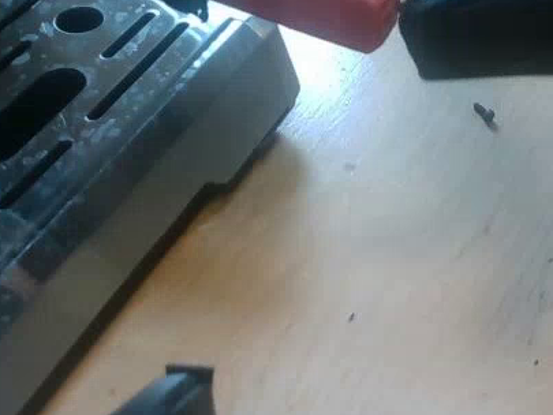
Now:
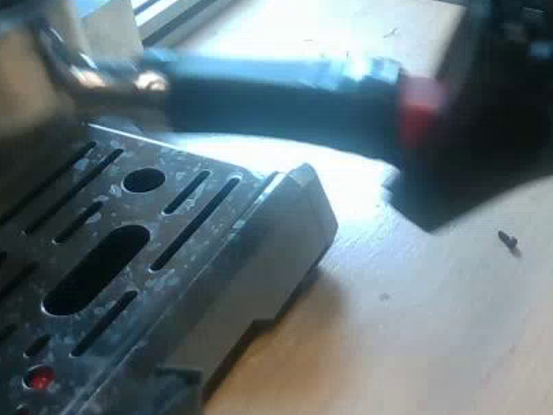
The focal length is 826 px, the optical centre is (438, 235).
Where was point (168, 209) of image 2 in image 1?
[107, 53]
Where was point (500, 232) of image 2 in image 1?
[476, 104]
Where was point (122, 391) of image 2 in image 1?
[55, 250]
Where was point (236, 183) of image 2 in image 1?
[185, 28]
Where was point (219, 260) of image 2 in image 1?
[166, 111]
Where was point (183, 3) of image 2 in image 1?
out of view
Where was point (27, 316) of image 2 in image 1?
out of view
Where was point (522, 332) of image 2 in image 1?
[497, 210]
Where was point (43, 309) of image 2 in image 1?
out of view
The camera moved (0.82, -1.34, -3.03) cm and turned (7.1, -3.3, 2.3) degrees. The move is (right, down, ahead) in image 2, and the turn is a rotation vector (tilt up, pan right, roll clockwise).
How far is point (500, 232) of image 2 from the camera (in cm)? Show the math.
Match in image 1: (476, 104)
Lens distortion: small
Without the rotation = (476, 104) rotated by (-7.1, 3.3, -2.3) degrees = (520, 205)
Disparity in y = 205 − 232 = -27 px
Pixels from centre = 205 − 235 = -30 px
Depth = (focal length × move down − pixels from centre × move ahead) / disparity = (826 × (-1.34) − (-30) × (-3.03)) / (-27) = (-1106.84 − 90.9) / (-27) = -1197.74 / (-27) = 44.4 cm
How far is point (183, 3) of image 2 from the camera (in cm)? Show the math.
Match in image 1: out of view, so can't triangulate
Depth ≈ 60.2 cm
